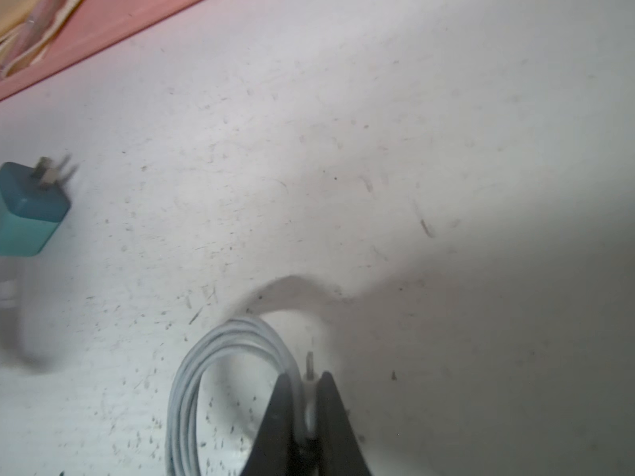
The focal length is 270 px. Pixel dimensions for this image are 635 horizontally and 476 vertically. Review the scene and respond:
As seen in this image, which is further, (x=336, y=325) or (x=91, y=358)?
(x=91, y=358)

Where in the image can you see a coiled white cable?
(243,330)

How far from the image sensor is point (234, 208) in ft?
0.469

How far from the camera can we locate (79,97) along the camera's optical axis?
0.634 feet

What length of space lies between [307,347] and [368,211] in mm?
64

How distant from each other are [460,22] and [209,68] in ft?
0.455

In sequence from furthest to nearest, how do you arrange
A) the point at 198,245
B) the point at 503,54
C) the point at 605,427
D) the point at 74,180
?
the point at 74,180 → the point at 198,245 → the point at 503,54 → the point at 605,427

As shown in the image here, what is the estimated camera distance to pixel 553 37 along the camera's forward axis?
11.4 cm

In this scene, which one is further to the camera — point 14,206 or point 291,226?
point 14,206

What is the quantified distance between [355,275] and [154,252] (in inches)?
4.67

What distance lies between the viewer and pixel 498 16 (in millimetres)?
121

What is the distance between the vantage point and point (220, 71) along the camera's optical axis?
0.159 m

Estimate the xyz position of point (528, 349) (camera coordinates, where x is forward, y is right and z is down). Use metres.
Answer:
(0.102, 0.077, 0.038)

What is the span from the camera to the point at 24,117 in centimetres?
21.0

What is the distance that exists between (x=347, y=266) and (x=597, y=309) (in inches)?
3.48

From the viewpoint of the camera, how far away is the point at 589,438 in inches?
3.72

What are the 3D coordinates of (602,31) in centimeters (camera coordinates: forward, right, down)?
(11.0, 11.2, -7.6)

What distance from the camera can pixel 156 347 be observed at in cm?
14.4
